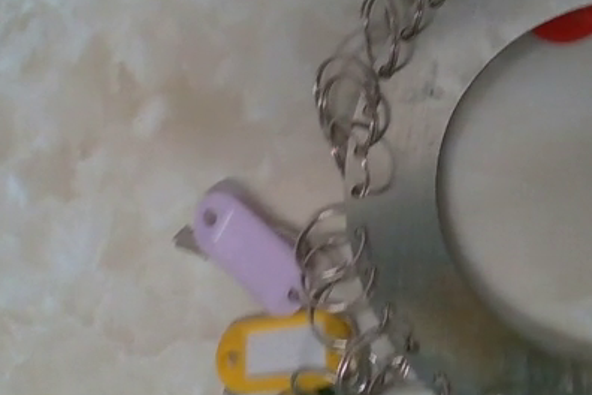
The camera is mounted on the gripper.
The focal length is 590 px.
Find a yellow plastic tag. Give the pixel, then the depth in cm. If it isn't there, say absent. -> (x=280, y=352), 18.3 cm
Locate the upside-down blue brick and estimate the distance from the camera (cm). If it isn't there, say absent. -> absent
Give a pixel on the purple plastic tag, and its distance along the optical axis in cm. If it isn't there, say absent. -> (x=254, y=244), 18.8 cm
